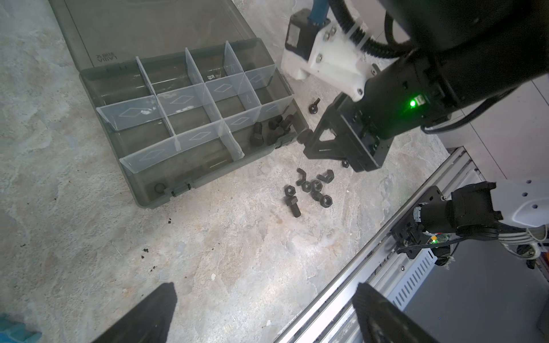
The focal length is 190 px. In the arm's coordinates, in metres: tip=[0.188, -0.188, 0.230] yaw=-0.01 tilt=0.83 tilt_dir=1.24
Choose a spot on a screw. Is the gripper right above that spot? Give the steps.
Screw: at (313, 109)
Spot straight below the gripper: (219, 259)
Error right in the picture ≈ 0.183 m
Error up in the picture ≈ 0.292 m
Picture right, in the arm's axes = (cos(yaw), sin(yaw)) = (cos(-0.01), sin(-0.01)) = (1.000, -0.010)
Picture up, in the arm's axes = (-sin(yaw), cos(yaw)) = (0.010, 1.000)
Move = error right * picture right + error up * picture up = 0.183 * (1.000, -0.010) + 0.292 * (0.010, 1.000) = (0.186, 0.290) m
New position = tip + move = (0.188, -0.188) + (0.186, 0.290) = (0.374, 0.102) m
Distance to move = sqrt(0.186^2 + 0.290^2) = 0.345 m
Lined up (within 0.02 m)? 0.345 >= 0.02, so no
